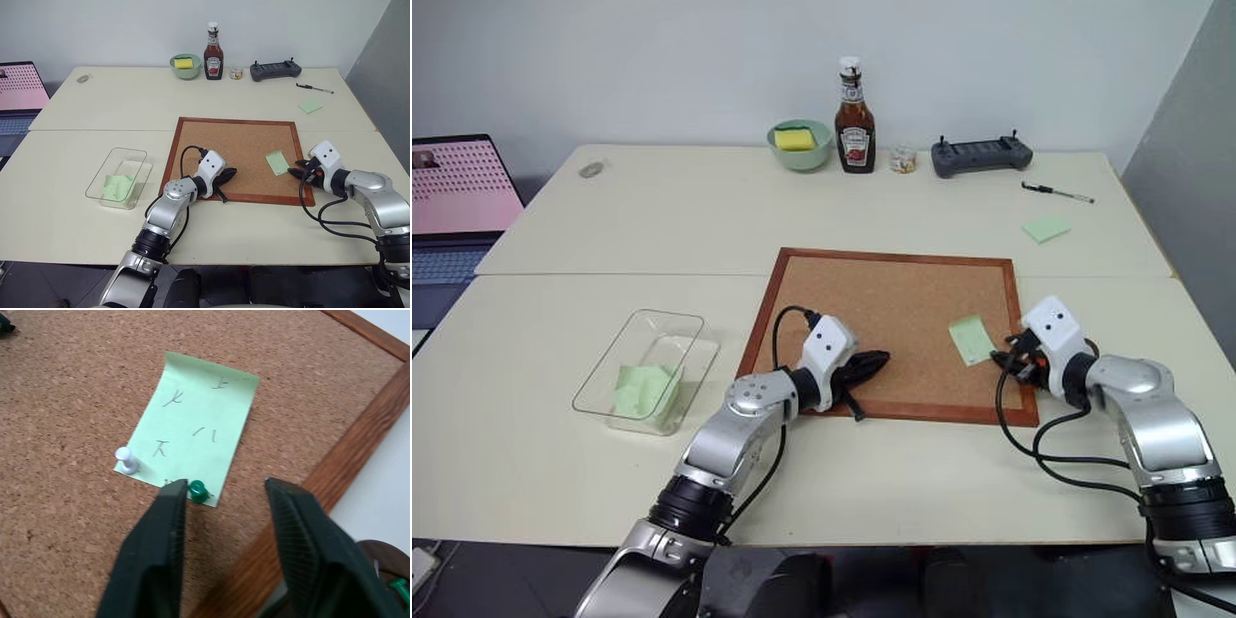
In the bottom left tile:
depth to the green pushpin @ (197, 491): 4.2 inches
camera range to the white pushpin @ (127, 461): 4.3 inches
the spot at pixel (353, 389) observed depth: 6.3 inches
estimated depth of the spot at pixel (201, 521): 4.4 inches
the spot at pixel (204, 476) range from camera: 4.7 inches
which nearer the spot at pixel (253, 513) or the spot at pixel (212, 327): the spot at pixel (253, 513)
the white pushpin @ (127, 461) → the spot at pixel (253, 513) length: 2.4 inches
